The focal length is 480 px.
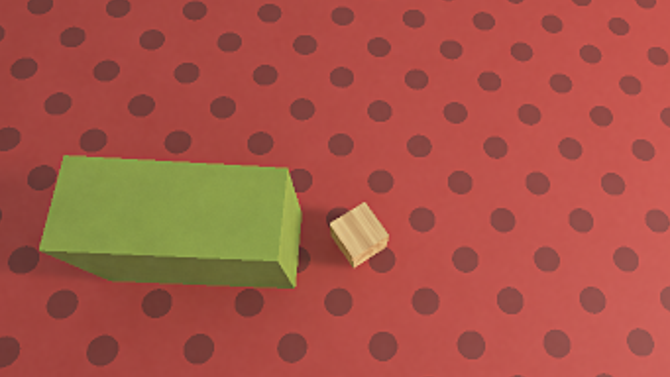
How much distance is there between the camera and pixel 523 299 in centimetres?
31.7

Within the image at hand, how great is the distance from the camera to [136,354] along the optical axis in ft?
1.043

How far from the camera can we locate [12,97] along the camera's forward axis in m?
0.398

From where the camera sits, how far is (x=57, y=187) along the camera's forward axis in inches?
11.10

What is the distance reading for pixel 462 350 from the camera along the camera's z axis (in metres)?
0.306

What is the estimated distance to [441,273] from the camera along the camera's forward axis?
32.8 centimetres

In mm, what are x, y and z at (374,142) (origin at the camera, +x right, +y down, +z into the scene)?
(34, -34, 371)

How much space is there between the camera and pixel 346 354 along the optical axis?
1.016 feet

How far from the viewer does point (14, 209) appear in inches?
14.25

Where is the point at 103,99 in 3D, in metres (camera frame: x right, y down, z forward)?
(-0.169, -0.064, 0.395)

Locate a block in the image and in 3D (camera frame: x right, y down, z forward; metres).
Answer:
(358, 234), at (0.018, 0.031, 0.313)
